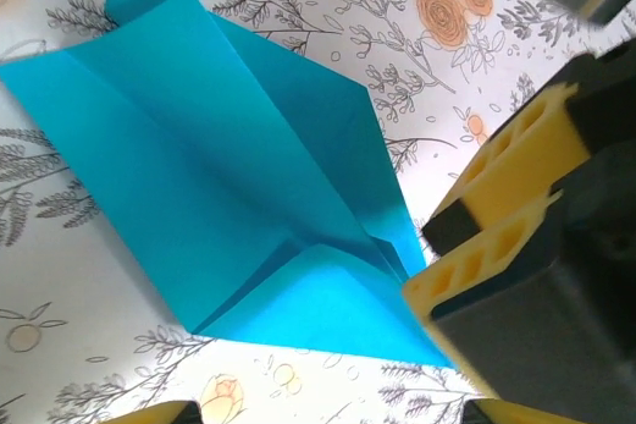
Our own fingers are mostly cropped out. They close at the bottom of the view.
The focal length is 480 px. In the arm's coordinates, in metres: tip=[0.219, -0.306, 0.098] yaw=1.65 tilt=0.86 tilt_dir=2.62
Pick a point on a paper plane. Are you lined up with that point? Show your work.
Paper plane: at (221, 186)
Spot straight below the gripper: (196, 395)
Offset right in the image ~ 0.002 m
Offset up in the image ~ 0.073 m
Image right, in the arm's axes = (cos(yaw), sin(yaw)) = (cos(1.65), sin(1.65)) = (-0.079, 0.997)
Image up, in the arm's axes = (-sin(yaw), cos(yaw)) = (-0.997, -0.079)
Move = offset right * image right + offset up * image up = 0.002 * (-0.079, 0.997) + 0.073 * (-0.997, -0.079) = (-0.073, -0.004) m
Target = tip + move = (0.219, -0.306) + (-0.073, -0.004) = (0.146, -0.310) m
Distance to move = sqrt((-0.073)**2 + (-0.004)**2) = 0.073 m
Lined up (within 0.02 m)? 0.073 >= 0.02, so no
